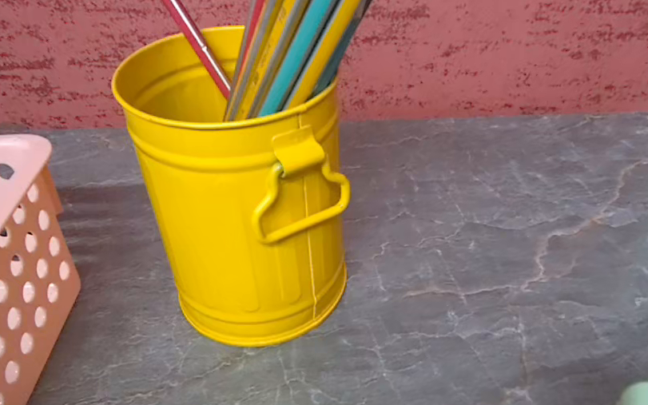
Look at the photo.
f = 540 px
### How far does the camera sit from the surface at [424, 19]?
0.418 metres

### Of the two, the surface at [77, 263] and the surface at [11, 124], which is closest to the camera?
the surface at [77, 263]

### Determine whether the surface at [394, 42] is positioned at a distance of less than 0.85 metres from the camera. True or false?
true

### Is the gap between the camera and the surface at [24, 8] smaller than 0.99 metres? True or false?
true

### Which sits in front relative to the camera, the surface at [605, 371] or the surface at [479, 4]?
the surface at [605, 371]

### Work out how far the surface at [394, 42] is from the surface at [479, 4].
0.068 metres

